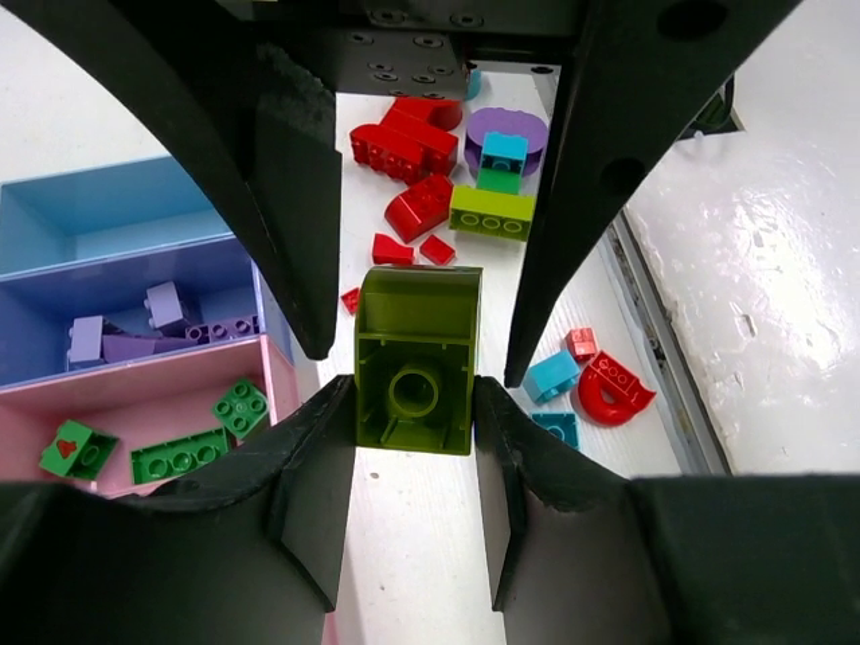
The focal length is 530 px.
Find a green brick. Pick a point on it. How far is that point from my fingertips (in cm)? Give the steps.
Where the fingertips would meet: pixel (413, 387), depth ≈ 14.9 cm
Green brick: pixel (78, 450), depth ≈ 32.6 cm
Ahead = object depth − fingertip depth = 32.6 − 14.9 = 17.7 cm
Right of the fingertips ≈ -21.7 cm
Down from the fingertips ≈ 6.0 cm
Straight-line distance = √(ahead² + right² + down²) = √(17.7² + (-21.7)² + 6.0²) = 28.6 cm
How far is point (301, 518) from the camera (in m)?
0.085
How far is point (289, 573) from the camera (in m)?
0.079
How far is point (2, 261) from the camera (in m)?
0.334
